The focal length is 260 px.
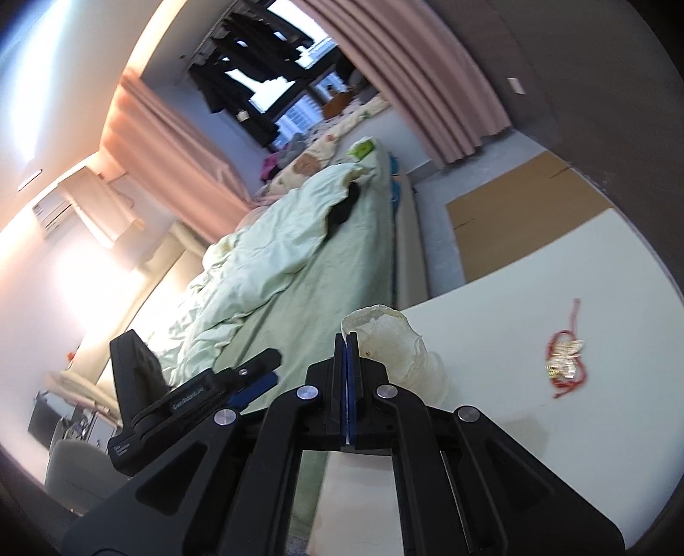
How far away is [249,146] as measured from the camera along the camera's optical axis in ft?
8.154

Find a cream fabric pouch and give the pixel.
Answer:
(397, 342)

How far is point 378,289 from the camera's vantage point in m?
0.588

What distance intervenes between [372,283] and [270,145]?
2667 millimetres

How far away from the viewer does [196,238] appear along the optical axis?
233.9 centimetres

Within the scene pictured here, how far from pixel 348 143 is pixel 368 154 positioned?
0.459m

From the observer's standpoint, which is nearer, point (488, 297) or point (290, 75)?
point (488, 297)

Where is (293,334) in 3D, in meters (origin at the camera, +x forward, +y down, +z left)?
(0.574, 0.134, 0.111)

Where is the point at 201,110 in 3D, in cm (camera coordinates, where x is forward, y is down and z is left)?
(204.3, -168.9, 146.6)

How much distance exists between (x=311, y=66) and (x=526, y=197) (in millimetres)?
2206

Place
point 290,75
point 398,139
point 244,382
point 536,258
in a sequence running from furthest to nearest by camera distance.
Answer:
point 290,75 → point 398,139 → point 536,258 → point 244,382

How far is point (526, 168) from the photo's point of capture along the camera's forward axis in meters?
0.993

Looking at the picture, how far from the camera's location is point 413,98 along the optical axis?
122.7 centimetres

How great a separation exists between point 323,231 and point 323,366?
2.376 feet

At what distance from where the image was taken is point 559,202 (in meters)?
0.747

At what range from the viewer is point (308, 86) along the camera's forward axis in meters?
2.141

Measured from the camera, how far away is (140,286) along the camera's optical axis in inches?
69.21

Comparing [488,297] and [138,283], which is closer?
[488,297]
